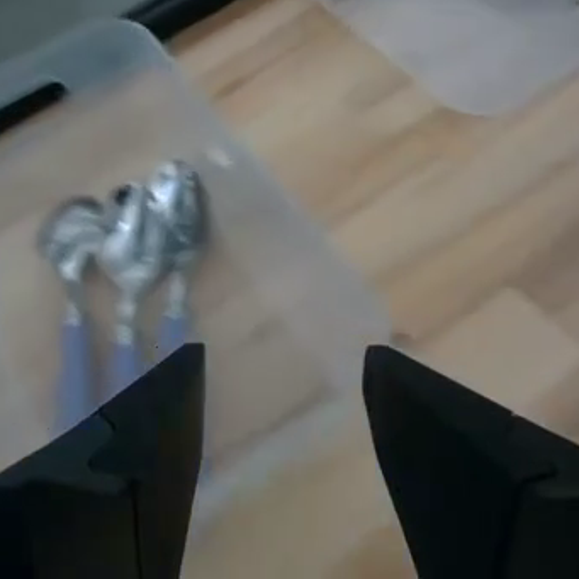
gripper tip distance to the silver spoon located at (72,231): 20 centimetres.
